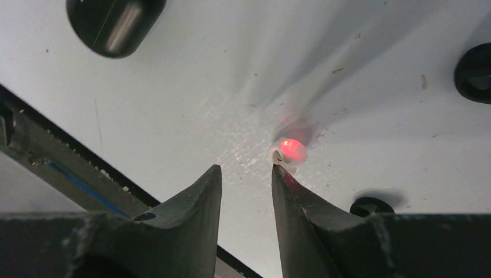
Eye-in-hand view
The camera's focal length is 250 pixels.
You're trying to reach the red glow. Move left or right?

right

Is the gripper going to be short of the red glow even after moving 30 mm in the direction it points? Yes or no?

No

